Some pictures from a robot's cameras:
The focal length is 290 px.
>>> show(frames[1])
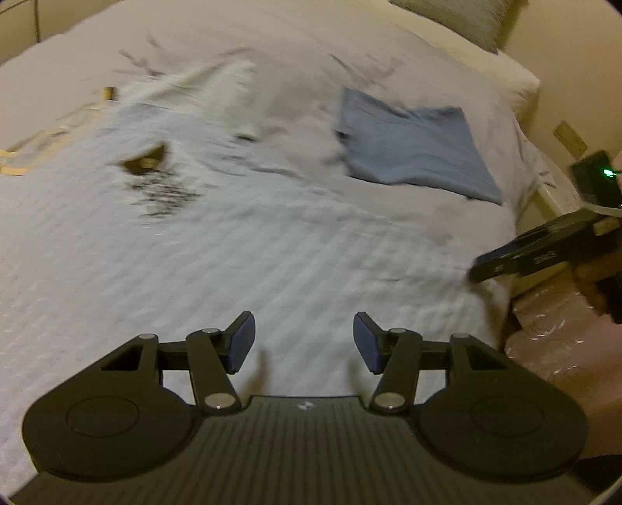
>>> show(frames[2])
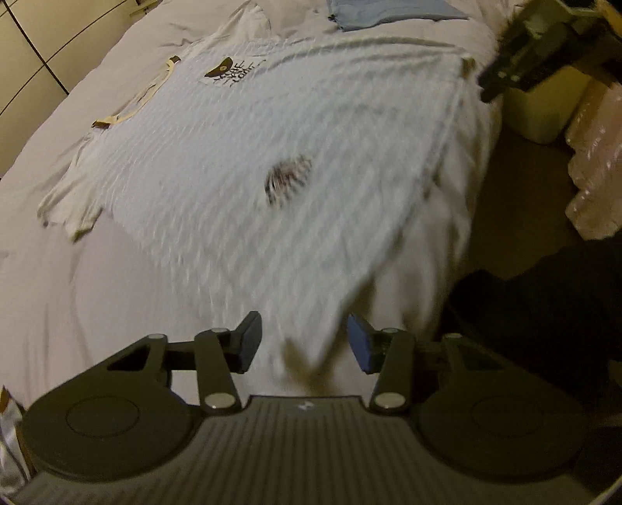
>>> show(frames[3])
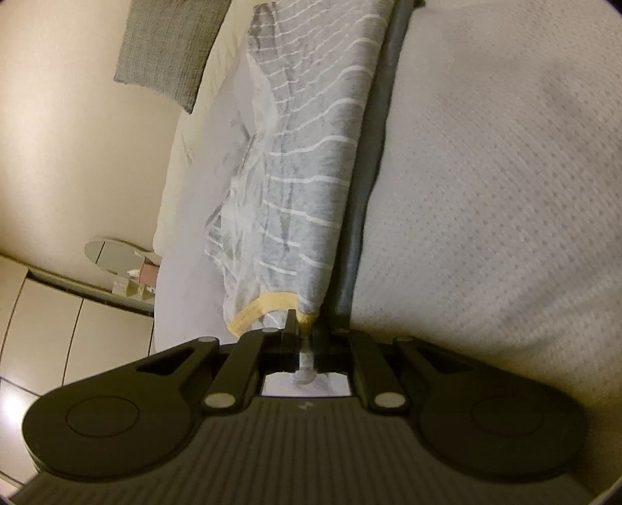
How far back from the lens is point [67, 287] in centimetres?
141.5 centimeters.
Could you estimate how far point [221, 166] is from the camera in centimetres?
44.1 centimeters.
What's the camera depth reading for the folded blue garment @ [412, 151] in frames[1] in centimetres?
39.8 centimeters.
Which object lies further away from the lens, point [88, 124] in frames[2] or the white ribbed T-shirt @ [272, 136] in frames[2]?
Point [88, 124] in frames[2].
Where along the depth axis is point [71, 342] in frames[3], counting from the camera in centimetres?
129.1 centimeters.
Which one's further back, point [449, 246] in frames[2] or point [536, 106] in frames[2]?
Point [536, 106] in frames[2].
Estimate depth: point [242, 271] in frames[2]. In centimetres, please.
23.8 centimeters.
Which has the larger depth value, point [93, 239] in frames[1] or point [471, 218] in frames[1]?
Point [471, 218] in frames[1].
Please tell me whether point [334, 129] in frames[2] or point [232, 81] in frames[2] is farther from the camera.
Point [232, 81] in frames[2].
